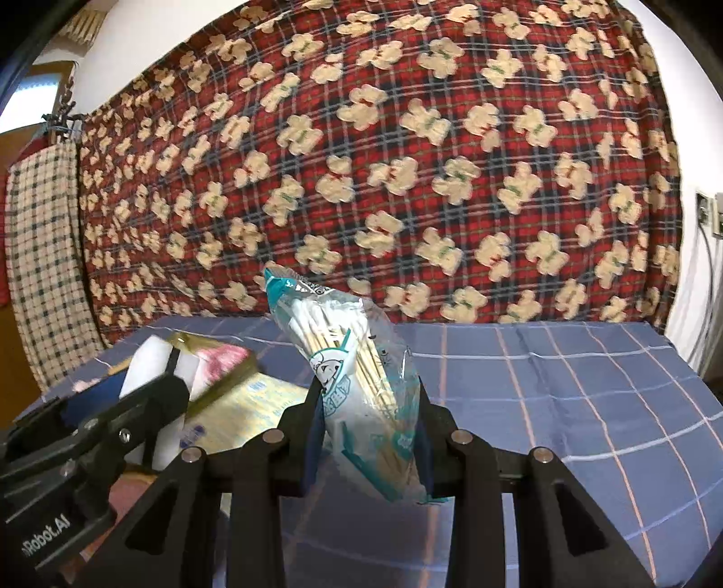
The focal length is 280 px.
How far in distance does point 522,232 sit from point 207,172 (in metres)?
0.576

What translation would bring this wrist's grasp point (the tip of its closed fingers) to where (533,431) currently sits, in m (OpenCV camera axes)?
(0.162, 0.079, 0.084)

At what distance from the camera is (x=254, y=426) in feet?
0.611

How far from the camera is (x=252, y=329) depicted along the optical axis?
1.645 feet

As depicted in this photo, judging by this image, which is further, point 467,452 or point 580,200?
point 580,200

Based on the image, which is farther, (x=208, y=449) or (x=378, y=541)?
(x=208, y=449)

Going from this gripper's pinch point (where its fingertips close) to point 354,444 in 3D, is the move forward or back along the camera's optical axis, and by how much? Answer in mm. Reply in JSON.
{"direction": "back", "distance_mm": 45}

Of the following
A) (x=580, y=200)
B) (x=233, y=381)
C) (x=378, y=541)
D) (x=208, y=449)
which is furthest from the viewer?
(x=580, y=200)

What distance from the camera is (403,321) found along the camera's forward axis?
489mm

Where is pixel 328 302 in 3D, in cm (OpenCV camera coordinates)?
(-1.5, -0.3, 11.1)

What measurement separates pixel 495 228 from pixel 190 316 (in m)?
0.703

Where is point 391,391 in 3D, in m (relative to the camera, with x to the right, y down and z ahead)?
(0.009, 0.028, 0.094)

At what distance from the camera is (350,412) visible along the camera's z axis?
9.0 centimetres

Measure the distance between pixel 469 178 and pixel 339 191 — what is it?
20.2 cm

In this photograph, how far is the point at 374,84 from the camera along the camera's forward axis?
0.316 m

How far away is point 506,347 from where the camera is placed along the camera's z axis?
366mm

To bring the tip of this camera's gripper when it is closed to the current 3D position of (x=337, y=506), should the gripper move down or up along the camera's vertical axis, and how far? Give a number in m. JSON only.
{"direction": "down", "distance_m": 0.111}

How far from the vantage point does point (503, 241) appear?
39.4cm

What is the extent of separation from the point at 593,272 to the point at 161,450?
57.6cm

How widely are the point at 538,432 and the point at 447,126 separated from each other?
0.416 m

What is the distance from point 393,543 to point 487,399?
186 millimetres

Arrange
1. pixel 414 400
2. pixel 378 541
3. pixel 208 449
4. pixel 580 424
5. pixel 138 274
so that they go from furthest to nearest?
pixel 138 274, pixel 580 424, pixel 208 449, pixel 378 541, pixel 414 400

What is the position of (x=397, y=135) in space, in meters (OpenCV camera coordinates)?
(0.050, -0.265, 0.356)

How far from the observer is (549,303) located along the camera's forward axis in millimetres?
406

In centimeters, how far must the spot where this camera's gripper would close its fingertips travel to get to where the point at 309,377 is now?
23.6

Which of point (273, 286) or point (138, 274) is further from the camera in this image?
point (138, 274)

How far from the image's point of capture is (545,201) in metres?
0.347
